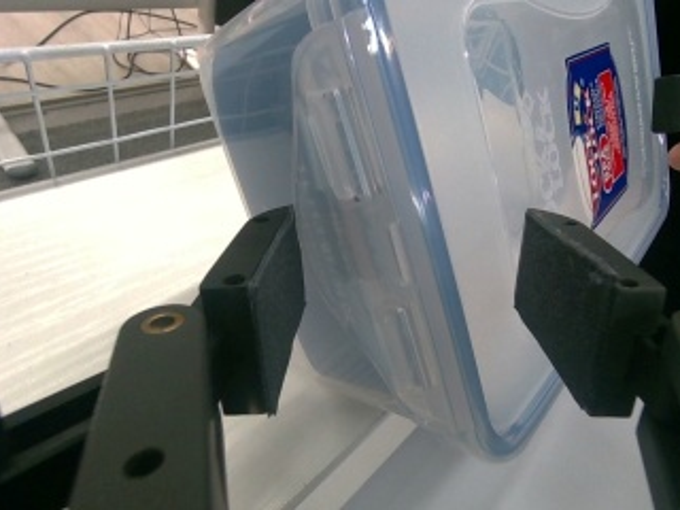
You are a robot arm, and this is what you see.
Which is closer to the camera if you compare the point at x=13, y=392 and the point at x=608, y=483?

The point at x=13, y=392, I think.

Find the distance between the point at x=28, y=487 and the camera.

Roughly 6.5 cm.

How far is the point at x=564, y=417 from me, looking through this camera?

Around 40.8 cm.

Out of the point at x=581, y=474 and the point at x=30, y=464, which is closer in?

Should be the point at x=30, y=464.

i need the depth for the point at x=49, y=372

Estimated at 33.2 cm.

